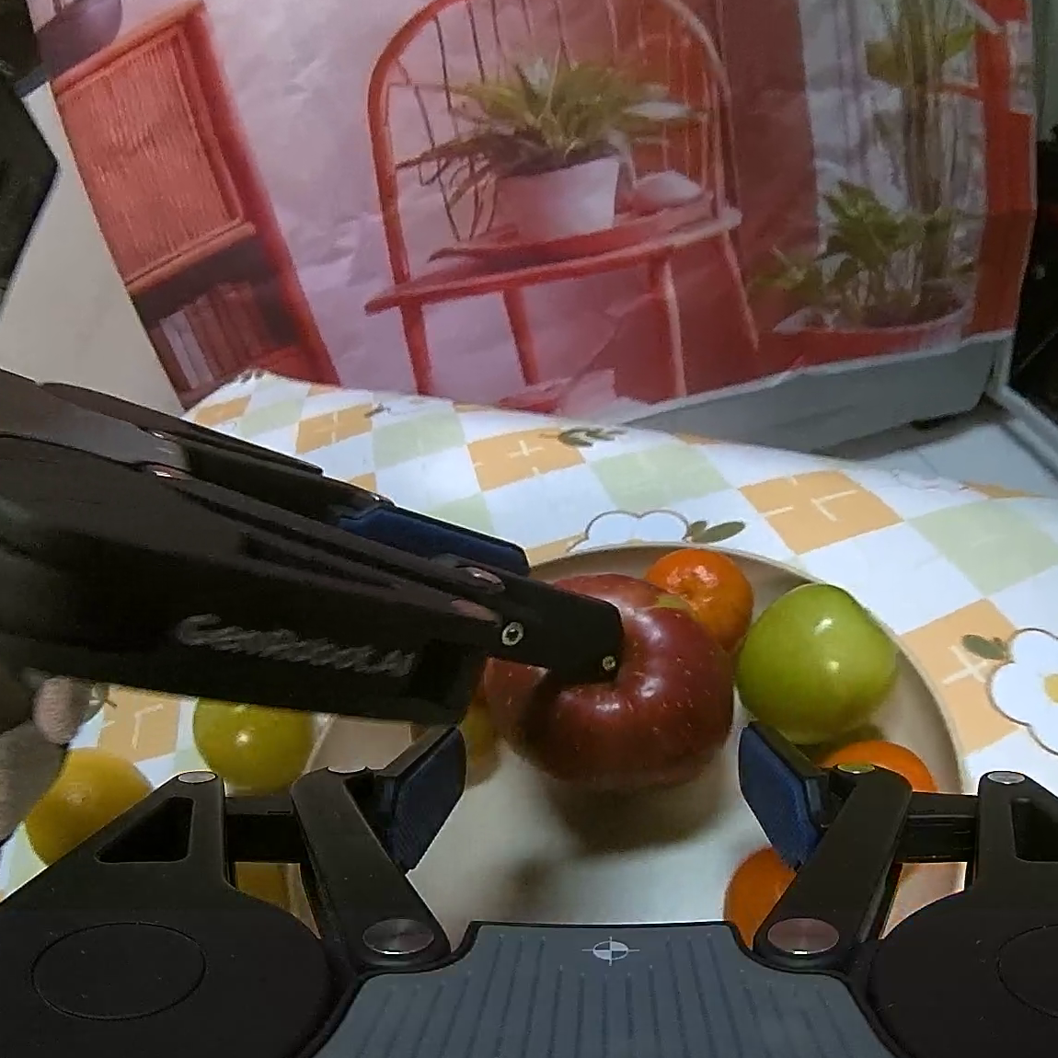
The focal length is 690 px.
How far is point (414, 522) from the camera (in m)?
0.176
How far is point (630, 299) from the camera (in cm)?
81.3
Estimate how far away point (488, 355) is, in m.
0.819
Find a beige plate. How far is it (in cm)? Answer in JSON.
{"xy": [523, 850], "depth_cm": 19.8}
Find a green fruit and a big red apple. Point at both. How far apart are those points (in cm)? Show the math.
Green fruit: at (815, 668), depth ~ 18.2 cm
Big red apple: at (651, 726), depth ~ 16.5 cm
Offset in the image plane ~ 4.8 cm
Depth offset = 18.2 - 16.5 = 1.7 cm
Total distance = sqrt(offset in the image plane**2 + depth offset**2) = sqrt(4.8**2 + 1.7**2) = 5.1 cm
